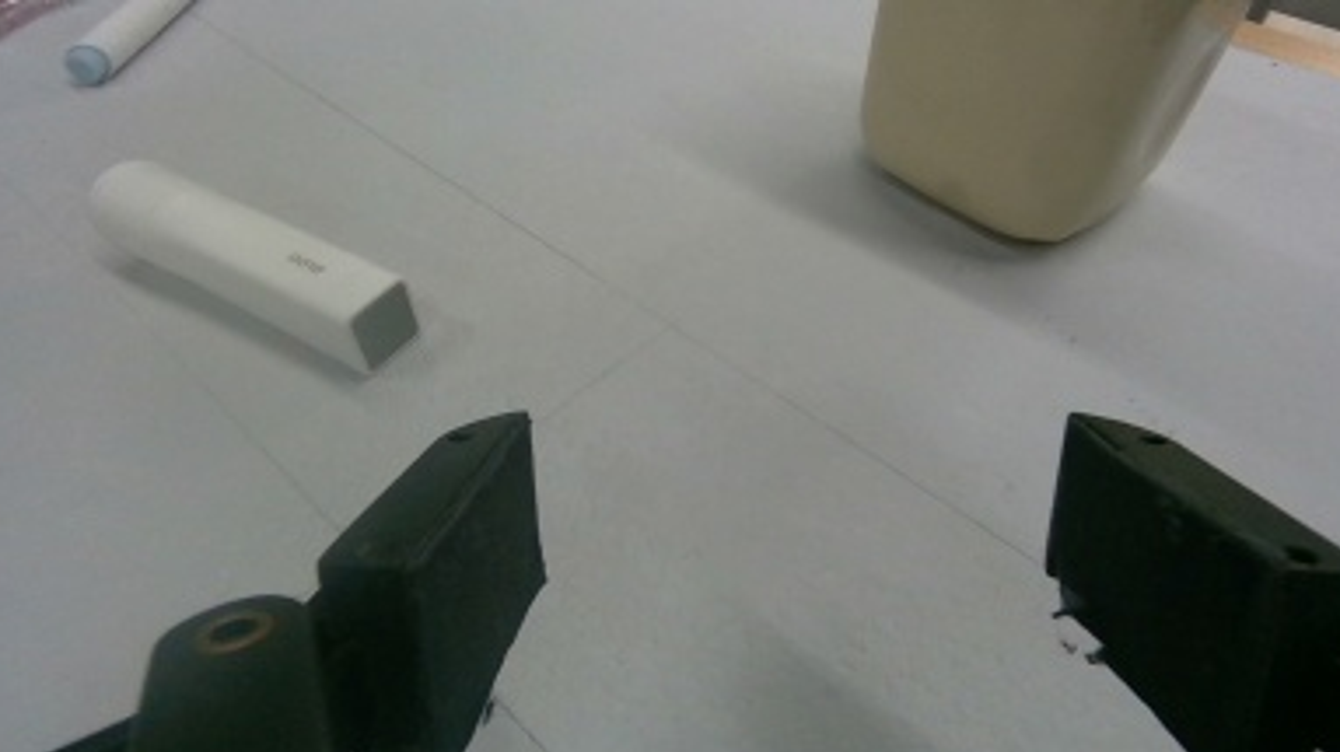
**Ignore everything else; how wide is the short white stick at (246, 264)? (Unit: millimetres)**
roughly 23 millimetres

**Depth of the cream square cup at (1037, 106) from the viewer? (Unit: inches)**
roughly 7.7 inches

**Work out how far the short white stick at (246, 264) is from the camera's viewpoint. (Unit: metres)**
roughly 0.179 metres

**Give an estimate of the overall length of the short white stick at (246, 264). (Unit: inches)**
roughly 3.6 inches

